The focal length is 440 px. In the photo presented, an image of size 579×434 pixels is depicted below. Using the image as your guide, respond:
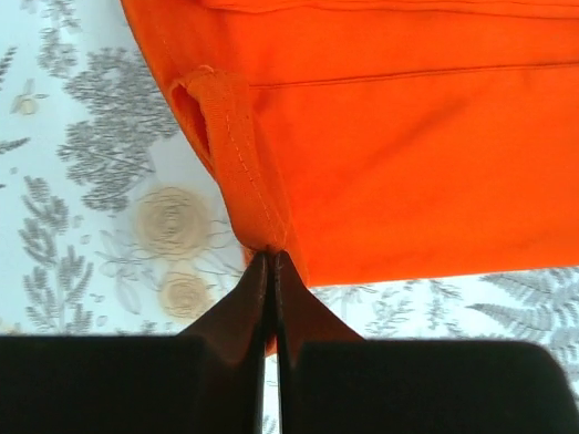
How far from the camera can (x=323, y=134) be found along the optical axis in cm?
21.7

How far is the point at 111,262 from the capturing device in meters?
0.231

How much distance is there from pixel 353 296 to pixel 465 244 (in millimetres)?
67

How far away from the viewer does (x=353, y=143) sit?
0.219m

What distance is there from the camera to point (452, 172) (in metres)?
0.226

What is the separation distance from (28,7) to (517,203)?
26.3 centimetres

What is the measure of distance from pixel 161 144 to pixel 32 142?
0.064 metres

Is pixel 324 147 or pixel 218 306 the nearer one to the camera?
pixel 218 306

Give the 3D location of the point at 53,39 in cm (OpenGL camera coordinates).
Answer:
(-11.3, 8.5, -20.1)

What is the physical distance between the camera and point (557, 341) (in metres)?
0.267

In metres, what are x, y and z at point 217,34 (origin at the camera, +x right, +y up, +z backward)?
(-0.033, 0.084, -0.196)

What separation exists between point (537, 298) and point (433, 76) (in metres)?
0.145

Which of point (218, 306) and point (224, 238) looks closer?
point (218, 306)

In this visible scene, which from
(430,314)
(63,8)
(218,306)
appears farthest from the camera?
(430,314)

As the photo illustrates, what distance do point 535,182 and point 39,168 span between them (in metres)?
0.257

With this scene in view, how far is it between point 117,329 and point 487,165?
0.715 ft

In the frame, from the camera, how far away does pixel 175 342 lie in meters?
0.034

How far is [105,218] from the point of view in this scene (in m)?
0.225

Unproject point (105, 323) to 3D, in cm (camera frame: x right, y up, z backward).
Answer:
(-10.2, -6.0, -24.0)

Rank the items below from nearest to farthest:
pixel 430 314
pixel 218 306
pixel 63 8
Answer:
pixel 218 306, pixel 63 8, pixel 430 314

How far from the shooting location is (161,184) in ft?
0.730

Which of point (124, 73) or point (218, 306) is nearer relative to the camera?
point (218, 306)

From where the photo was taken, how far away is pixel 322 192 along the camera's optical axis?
0.730ft
